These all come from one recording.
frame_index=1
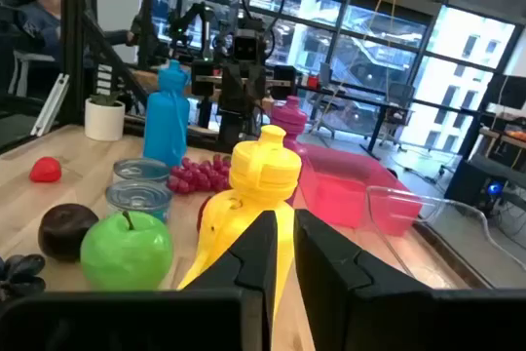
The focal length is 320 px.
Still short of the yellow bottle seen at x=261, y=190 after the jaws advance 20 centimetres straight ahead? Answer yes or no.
No

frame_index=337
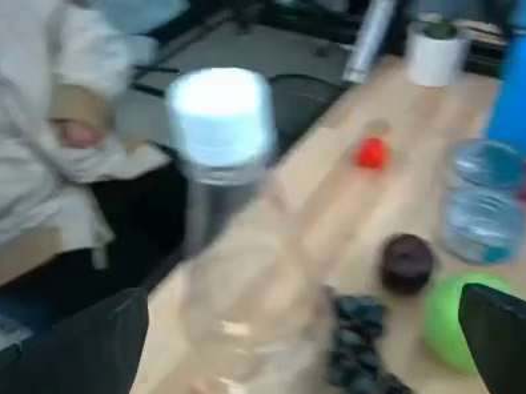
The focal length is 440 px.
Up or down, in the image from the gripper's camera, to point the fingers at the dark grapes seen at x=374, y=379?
In the picture, down.

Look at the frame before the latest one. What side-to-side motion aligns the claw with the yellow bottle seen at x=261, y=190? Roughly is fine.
Probably 1 centimetre left.

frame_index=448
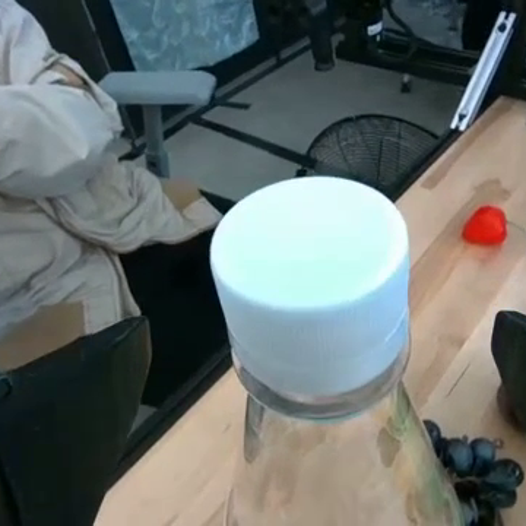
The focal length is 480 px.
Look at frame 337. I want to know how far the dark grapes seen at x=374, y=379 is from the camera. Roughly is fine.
The camera is 33 centimetres from the dark grapes seen at x=374, y=379.

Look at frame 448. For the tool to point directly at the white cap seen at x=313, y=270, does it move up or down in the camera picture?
Head up to aim at the white cap seen at x=313, y=270.

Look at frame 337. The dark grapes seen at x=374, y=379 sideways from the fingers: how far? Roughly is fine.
Roughly 7 centimetres right for the dark grapes seen at x=374, y=379.

